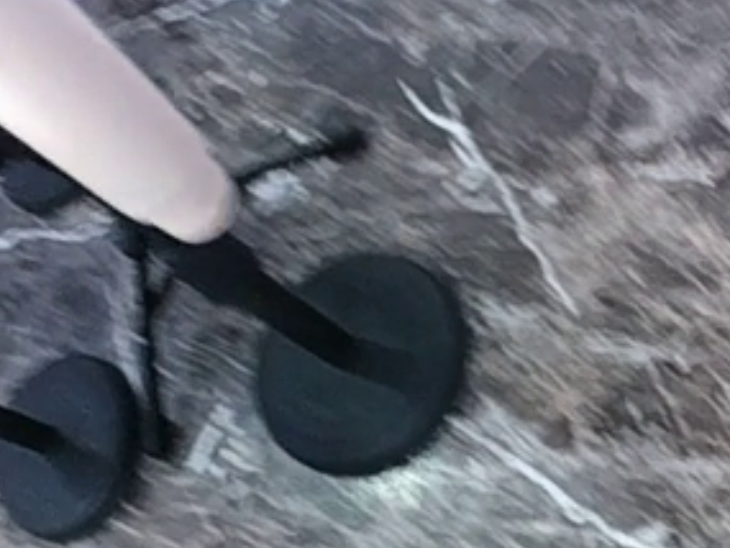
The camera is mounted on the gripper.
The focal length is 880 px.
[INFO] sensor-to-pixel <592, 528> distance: 34.4 cm.
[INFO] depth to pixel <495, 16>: 47.1 cm.
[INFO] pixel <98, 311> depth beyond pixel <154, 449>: 7.1 cm.
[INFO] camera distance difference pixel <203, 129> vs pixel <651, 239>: 15.7 cm.
